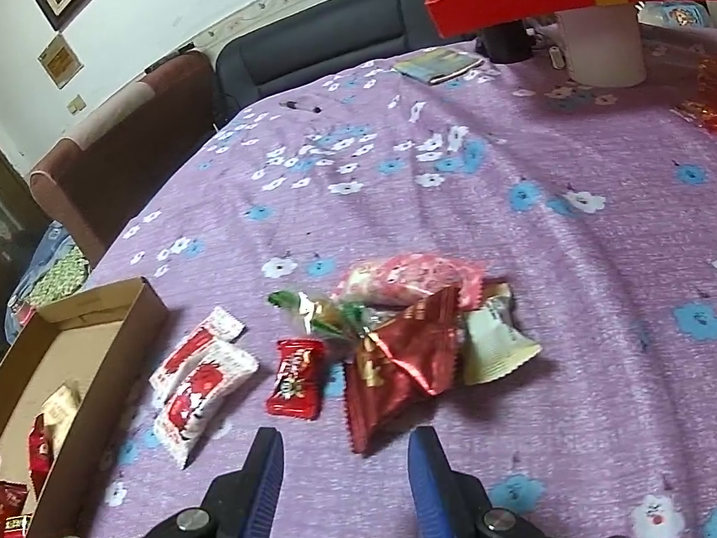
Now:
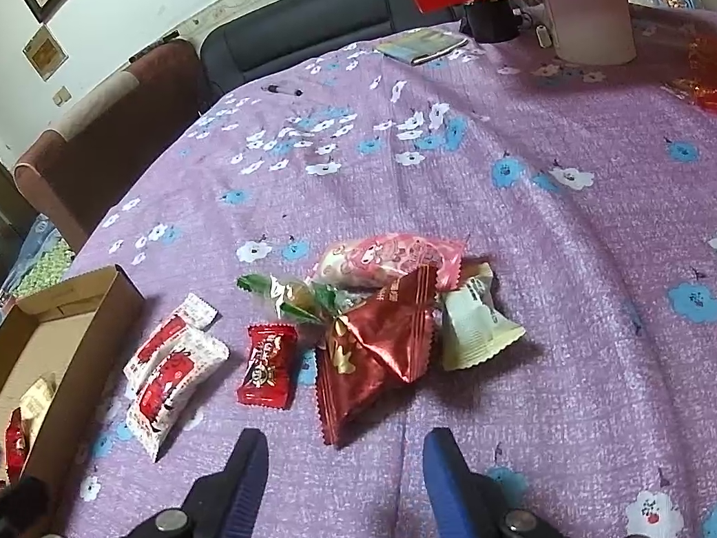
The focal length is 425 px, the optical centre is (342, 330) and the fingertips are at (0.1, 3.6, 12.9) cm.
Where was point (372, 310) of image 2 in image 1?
[400, 328]
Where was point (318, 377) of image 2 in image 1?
[346, 390]
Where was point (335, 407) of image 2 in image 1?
[363, 418]
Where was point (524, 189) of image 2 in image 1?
[540, 213]
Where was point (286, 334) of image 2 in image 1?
[314, 348]
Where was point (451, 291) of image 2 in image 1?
[472, 310]
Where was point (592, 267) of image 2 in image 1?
[603, 288]
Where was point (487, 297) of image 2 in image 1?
[506, 317]
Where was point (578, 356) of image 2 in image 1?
[589, 371]
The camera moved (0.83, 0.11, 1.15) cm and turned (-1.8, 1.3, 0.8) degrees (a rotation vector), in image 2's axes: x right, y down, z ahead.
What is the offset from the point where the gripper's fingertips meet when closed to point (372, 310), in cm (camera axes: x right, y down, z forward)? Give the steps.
In image 1: (400, 328)
Lens distortion: small
Without the rotation = (400, 328) rotated by (1.8, -1.3, -0.8) degrees = (390, 314)
Disparity in x = 390 - 372 = 18 px
Pixels from centre = 390 - 342 = 48 px
Depth = (focal length × move right - pixels from centre × move ahead) / disparity = (425 × 0.83 - 48 × 1.15) / 18 = (352.75 - 55.2) / 18 = 297.55 / 18 = 16.5 cm
Right of the camera = (x - centre x) × depth / focal length = (372 - 342) × 16.5 / 425 = 1.2 cm
Down from the camera = (y - centre y) × depth / focal length = (310 - 330) × 16.5 / 425 = -0.8 cm
From the fingertips = (right, down, depth) - fingertips = (1.2, -0.8, 16.5) - (0.1, 3.6, 12.9) = (1.1, -4.4, 3.6) cm
Between the fingers? no
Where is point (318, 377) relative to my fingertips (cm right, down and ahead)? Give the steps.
In image 1: (346, 390)
Lens distortion: small
Without the rotation = (346, 390) rotated by (1.8, -1.3, -0.8) degrees = (337, 376)
Disparity in x = 337 - 318 = 19 px
Pixels from centre = 337 - 342 = -5 px
Depth = (focal length × move right - pixels from centre × move ahead) / disparity = (425 × 0.83 - (-5) × 1.15) / 19 = (352.75 - (-5.75)) / 19 = 358.5 / 19 = 18.9 cm
Right of the camera = (x - centre x) × depth / focal length = (318 - 342) × 18.9 / 425 = -1.1 cm
Down from the camera = (y - centre y) × depth / focal length = (377 - 330) × 18.9 / 425 = 2.1 cm
From the fingertips = (right, down, depth) - fingertips = (-1.1, 2.1, 18.9) - (0.1, 3.6, 12.9) = (-1.2, -1.5, 6.0) cm
Between the fingers? no
